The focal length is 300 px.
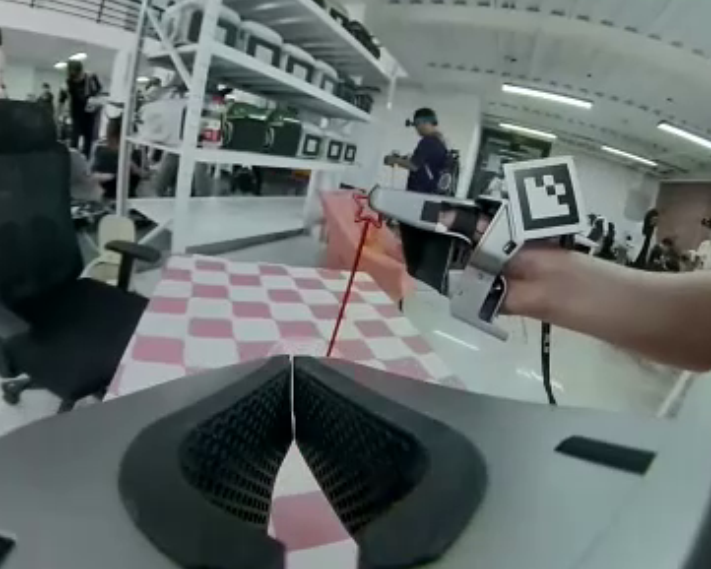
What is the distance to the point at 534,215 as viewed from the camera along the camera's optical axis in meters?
0.230

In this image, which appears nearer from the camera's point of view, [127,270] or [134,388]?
[134,388]

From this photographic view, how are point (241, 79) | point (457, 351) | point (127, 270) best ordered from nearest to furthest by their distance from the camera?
point (127, 270), point (241, 79), point (457, 351)

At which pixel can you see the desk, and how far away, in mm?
(233, 296), 659 mm

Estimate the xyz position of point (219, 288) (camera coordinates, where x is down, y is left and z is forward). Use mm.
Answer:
(19, 317, 665)

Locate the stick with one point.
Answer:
(349,284)

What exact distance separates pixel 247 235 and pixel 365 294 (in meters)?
0.841

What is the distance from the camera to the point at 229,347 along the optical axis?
512 millimetres

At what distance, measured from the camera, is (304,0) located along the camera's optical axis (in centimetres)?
102.7

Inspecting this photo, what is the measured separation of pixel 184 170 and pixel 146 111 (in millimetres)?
380

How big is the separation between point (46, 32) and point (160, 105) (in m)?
6.499

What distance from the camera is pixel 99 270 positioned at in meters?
1.170

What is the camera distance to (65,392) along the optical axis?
1.926ft

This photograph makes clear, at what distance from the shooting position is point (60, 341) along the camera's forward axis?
25.73 inches

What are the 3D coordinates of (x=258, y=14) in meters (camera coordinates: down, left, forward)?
(-1.545, 0.498, 1.204)

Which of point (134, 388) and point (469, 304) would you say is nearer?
point (469, 304)

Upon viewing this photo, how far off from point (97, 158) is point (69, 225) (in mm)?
1658

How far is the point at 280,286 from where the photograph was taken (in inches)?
30.37

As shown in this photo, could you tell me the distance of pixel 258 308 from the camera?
2.138 feet
